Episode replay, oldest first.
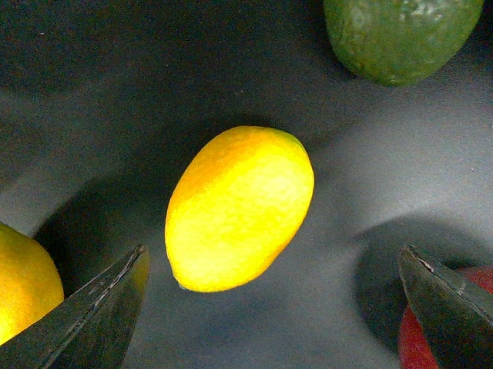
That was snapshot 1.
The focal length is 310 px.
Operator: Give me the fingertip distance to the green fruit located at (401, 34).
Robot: About 89 millimeters straight-line.
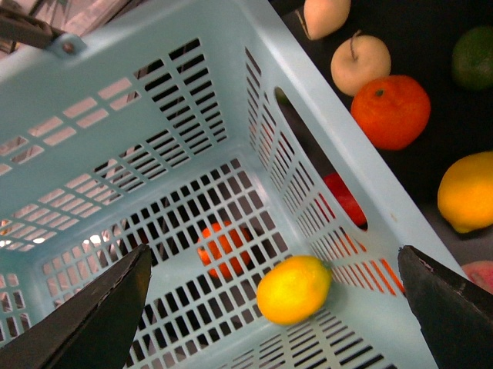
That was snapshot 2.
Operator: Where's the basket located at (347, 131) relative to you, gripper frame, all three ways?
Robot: 43 millimeters to the right, 16 millimeters up and 76 millimeters forward, gripper frame.
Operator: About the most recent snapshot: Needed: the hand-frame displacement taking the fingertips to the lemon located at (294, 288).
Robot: Move the gripper 36 millimeters to the right, 151 millimeters down and 122 millimeters forward.
